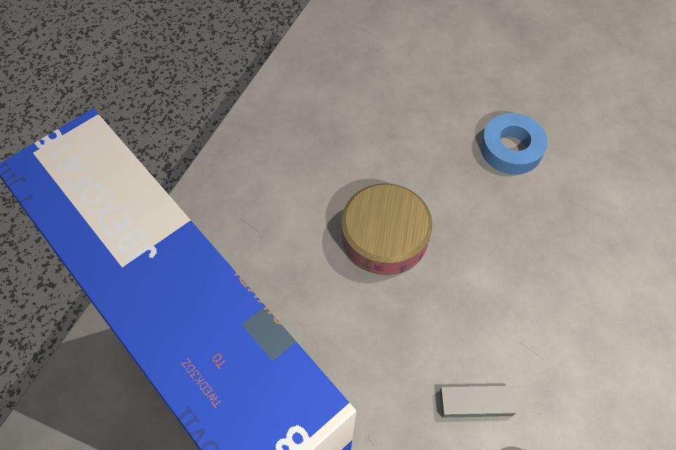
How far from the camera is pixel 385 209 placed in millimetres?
589

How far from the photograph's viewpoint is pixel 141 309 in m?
0.280

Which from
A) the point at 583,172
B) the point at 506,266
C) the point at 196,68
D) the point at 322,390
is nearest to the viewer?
the point at 322,390

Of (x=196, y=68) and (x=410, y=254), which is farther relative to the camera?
(x=196, y=68)

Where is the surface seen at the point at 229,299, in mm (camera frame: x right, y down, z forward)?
(-49, 34, 282)

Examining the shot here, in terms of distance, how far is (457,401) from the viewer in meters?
0.527

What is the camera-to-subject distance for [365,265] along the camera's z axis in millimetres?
584

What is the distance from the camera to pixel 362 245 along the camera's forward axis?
57.1cm

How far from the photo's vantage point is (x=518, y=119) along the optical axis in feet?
2.169

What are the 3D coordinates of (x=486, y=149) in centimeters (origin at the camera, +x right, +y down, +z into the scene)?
(15.3, -7.8, 64.7)

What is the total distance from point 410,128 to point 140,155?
42.45 inches

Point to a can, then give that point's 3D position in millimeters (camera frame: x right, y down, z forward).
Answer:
(386, 228), at (44, 4, 580)

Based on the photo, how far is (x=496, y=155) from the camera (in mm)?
639

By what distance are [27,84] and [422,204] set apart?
1.479 meters

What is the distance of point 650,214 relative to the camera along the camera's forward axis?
62.9 centimetres

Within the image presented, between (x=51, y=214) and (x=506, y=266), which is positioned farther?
(x=506, y=266)

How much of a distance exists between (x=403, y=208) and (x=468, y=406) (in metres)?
0.186

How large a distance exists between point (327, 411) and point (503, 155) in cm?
44.4
